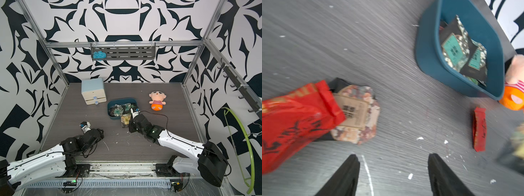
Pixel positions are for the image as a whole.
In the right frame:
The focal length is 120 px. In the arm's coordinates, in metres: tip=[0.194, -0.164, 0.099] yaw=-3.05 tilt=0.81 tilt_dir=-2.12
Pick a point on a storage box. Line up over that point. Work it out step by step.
Storage box: pixel (426, 51)
Spot straight below the gripper: (359, 142)
Gap right in the picture ≈ 0.096 m
Gap up in the picture ≈ 0.130 m
Picture right, in the arm's axes = (cos(yaw), sin(yaw)) = (cos(-3.05), sin(-3.05)) = (-0.996, -0.091)
Picture up, in the arm's axes = (-sin(yaw), cos(yaw)) = (0.091, -0.996)
Move = gap right * picture right + gap up * picture up = 0.096 * (-0.996, -0.091) + 0.130 * (0.091, -0.996) = (-0.084, -0.138) m
Target = tip + move = (0.194, -0.164) + (-0.084, -0.138) = (0.110, -0.302) m
Length of the move = sqrt((-0.084)^2 + (-0.138)^2) = 0.162 m
Lined up to begin with (within 0.02 m)? 0.162 >= 0.02, so no
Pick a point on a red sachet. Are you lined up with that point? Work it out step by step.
Red sachet: pixel (272, 124)
Spot straight below the gripper: (359, 142)
Gap right in the picture ≈ -0.086 m
Gap up in the picture ≈ 0.027 m
Picture right, in the arm's axes = (cos(yaw), sin(yaw)) = (cos(-3.05), sin(-3.05)) = (-0.996, -0.091)
Picture up, in the arm's axes = (-sin(yaw), cos(yaw)) = (0.091, -0.996)
Move = gap right * picture right + gap up * picture up = -0.086 * (-0.996, -0.091) + 0.027 * (0.091, -0.996) = (0.088, -0.019) m
Target = tip + move = (0.194, -0.164) + (0.088, -0.019) = (0.282, -0.183) m
Length of the move = sqrt(0.088^2 + (-0.019)^2) = 0.090 m
Lined up (within 0.02 m)? 0.090 >= 0.02, so no
